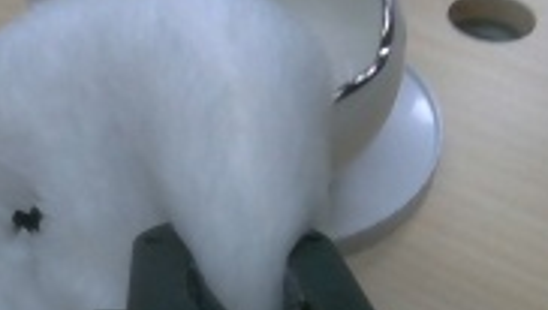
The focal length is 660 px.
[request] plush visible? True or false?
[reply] True
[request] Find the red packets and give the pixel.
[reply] I can't see the red packets here.
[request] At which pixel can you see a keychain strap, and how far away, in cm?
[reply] The camera can't see the keychain strap from here.
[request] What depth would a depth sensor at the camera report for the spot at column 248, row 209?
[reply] About 9.4 cm
